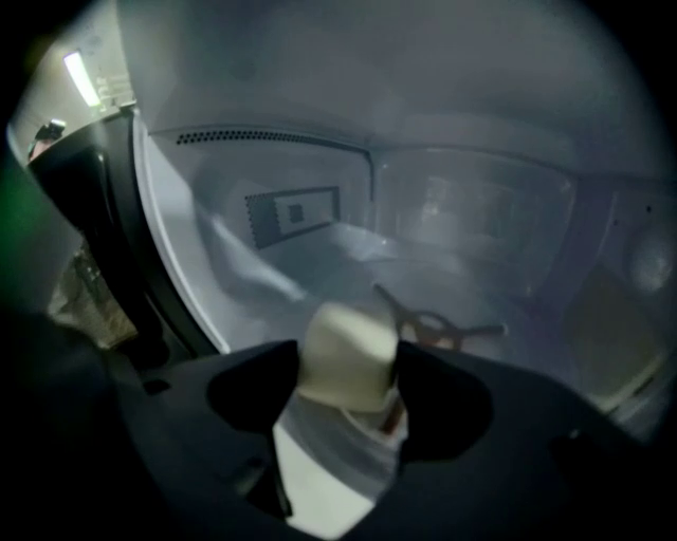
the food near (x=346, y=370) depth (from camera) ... 7.7 centimeters
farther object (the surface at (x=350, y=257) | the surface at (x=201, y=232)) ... the surface at (x=350, y=257)
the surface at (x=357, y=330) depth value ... 8.3 centimeters
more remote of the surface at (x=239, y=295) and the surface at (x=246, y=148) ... the surface at (x=239, y=295)
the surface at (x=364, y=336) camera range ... 8.1 centimeters
